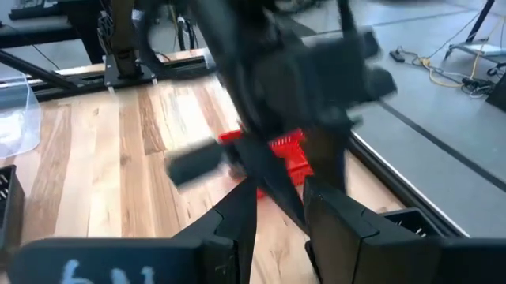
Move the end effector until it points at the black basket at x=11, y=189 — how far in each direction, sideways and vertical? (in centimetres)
35.5 cm to the left, 12.8 cm down
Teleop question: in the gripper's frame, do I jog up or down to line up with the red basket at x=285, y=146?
down
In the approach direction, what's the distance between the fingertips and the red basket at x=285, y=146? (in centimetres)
35.4 cm
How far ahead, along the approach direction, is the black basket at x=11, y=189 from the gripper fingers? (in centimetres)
21.6 cm
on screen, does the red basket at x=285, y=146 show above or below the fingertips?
above
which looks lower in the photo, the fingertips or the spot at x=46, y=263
the spot at x=46, y=263
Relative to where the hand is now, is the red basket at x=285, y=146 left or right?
right
